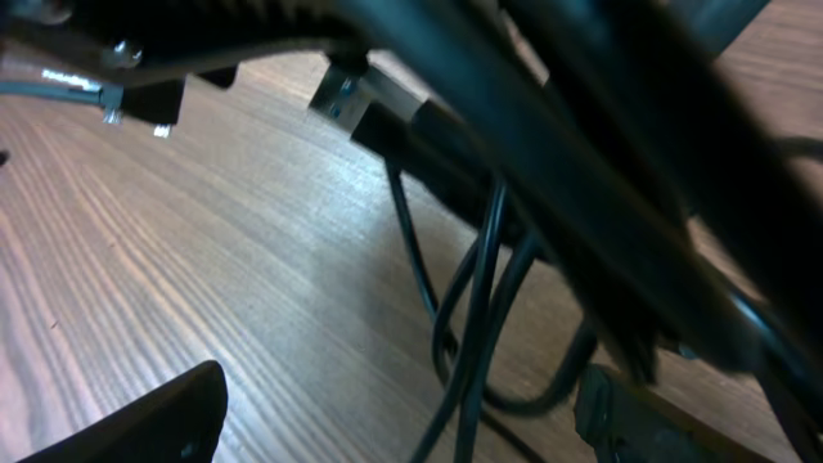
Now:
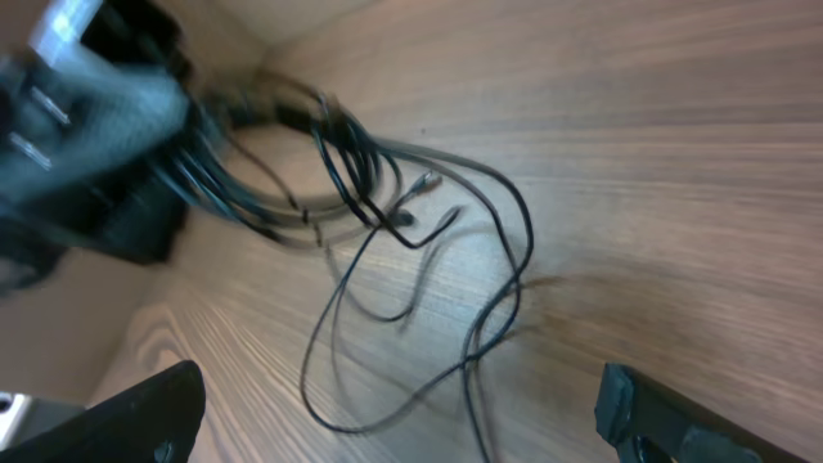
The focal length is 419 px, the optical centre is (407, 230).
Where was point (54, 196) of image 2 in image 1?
moved
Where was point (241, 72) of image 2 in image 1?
out of view
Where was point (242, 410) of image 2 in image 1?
[63, 296]
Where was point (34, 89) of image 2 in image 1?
out of view
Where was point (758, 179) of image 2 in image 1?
out of view
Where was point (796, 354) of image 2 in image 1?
out of view
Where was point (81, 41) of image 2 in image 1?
out of view
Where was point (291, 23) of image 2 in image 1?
out of view
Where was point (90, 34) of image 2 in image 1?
out of view
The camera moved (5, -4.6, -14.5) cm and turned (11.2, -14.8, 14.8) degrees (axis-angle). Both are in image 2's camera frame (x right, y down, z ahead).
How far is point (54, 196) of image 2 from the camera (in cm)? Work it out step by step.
Match in image 1: it moved, so can't triangulate
Depth ~ 15.6 cm
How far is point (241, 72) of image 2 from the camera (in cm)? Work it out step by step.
Match in image 1: out of view, so can't triangulate
Depth ~ 83.8 cm
